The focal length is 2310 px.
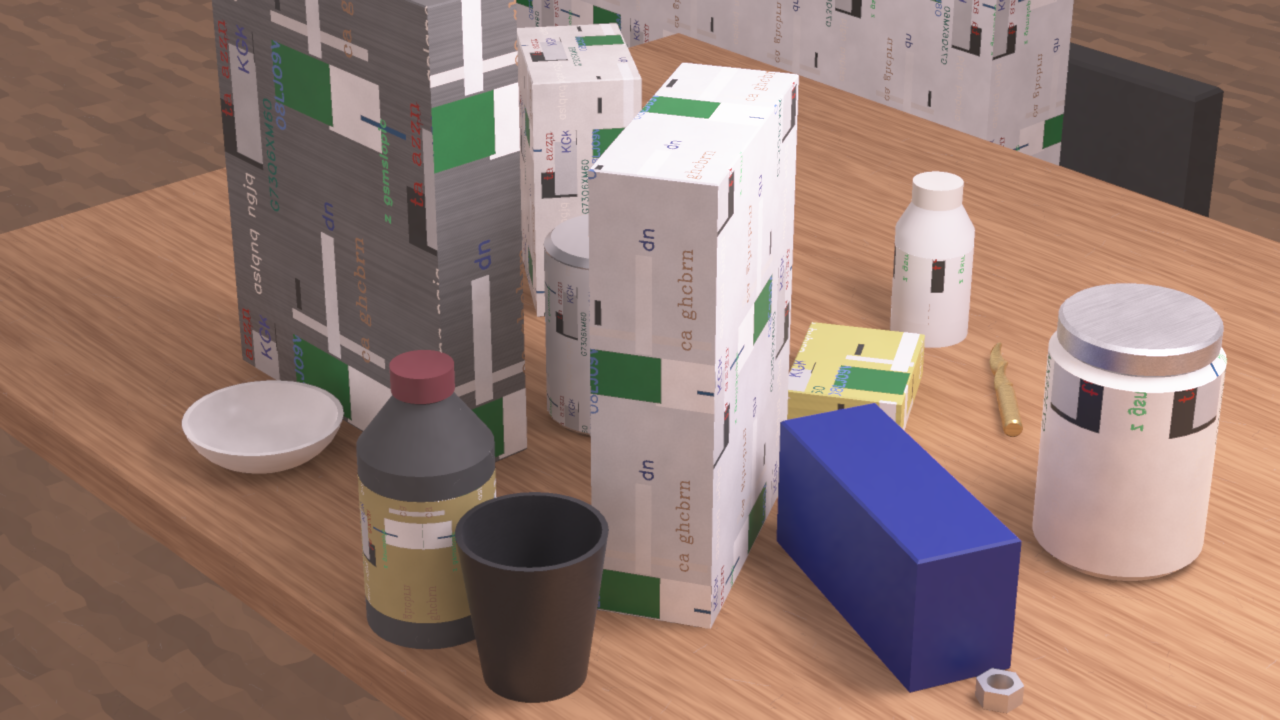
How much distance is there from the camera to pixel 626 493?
3.607ft

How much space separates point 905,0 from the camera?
222.2 cm

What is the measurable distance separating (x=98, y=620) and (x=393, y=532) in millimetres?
1327

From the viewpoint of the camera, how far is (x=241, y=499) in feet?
4.04

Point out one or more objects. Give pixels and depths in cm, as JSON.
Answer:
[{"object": "jar", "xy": [1129, 431], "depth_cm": 111.6}, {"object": "bowl", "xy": [263, 425], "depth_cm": 129.5}]

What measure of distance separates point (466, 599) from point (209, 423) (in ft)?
0.83

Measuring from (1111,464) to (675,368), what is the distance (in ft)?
0.75

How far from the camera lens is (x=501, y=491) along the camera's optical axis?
1.24m

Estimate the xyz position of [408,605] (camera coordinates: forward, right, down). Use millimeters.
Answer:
(1094, -110, 117)

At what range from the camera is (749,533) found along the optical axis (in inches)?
46.32

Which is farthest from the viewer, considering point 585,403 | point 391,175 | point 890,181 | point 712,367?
point 890,181

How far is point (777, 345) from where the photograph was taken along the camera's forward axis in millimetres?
1181

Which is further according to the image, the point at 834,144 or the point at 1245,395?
the point at 834,144

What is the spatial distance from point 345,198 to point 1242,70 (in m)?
2.83

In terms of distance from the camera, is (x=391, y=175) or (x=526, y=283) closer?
(x=391, y=175)

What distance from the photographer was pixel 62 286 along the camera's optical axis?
1473 mm

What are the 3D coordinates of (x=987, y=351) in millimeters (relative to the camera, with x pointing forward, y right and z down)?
(1391, 210, -5)

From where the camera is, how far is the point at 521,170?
1.47 m
